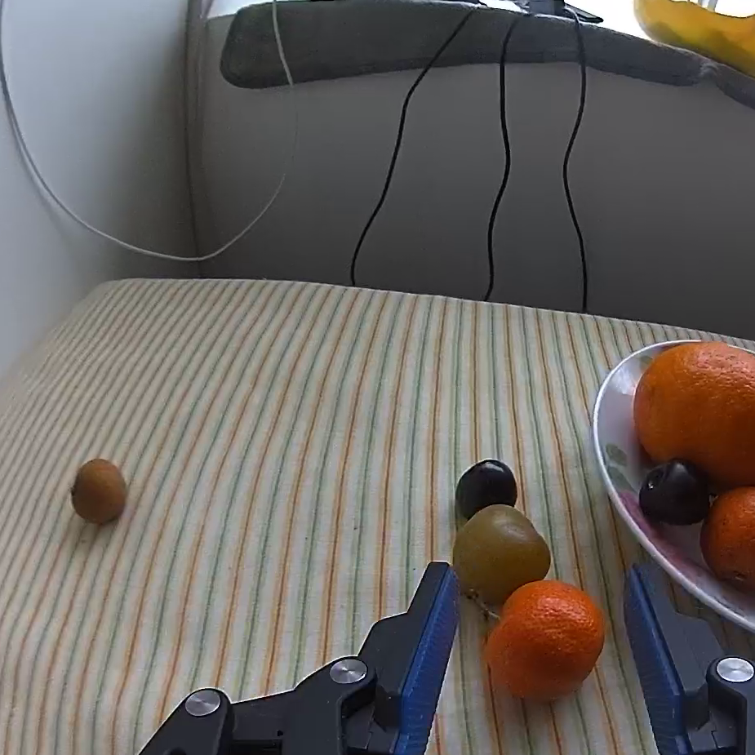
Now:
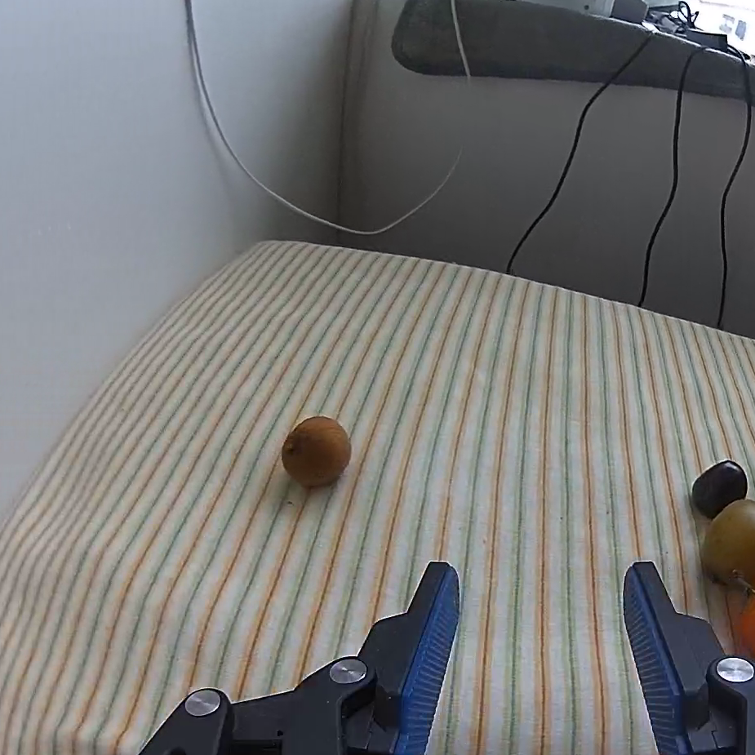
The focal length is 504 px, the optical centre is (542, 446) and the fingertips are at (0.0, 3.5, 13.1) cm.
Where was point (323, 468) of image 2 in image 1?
[103, 506]
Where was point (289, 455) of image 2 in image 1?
[74, 497]
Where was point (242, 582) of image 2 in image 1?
[46, 615]
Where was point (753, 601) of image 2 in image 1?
[491, 626]
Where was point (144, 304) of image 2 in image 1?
out of view
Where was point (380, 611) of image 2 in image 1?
[138, 639]
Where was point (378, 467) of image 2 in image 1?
[151, 500]
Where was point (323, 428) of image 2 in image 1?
[96, 469]
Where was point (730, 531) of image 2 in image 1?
[470, 546]
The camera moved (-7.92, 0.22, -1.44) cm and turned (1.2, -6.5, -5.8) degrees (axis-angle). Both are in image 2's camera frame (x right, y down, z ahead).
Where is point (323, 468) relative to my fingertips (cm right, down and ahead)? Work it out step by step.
Match in image 1: (103, 506)
Lens distortion: too large to triangulate
Estimated depth ≈ 17.3 cm
Right of the camera ≈ -8.1 cm
Down from the camera ≈ 0.8 cm
From the fingertips = (right, down, depth) - fingertips = (-8.1, 0.8, 17.3) - (0.0, 3.5, 13.1) = (-8.1, -2.7, 4.2) cm
Would closing now pinch that exact spot? no
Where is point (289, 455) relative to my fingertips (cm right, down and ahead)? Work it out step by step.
Match in image 1: (74, 497)
Lens distortion: too large to triangulate
Estimated depth ≈ 16.8 cm
Right of the camera ≈ -9.3 cm
Down from the camera ≈ 0.3 cm
From the fingertips = (right, down, depth) - fingertips = (-9.3, 0.3, 16.8) - (0.0, 3.5, 13.1) = (-9.3, -3.2, 3.7) cm
Would closing now pinch that exact spot? no
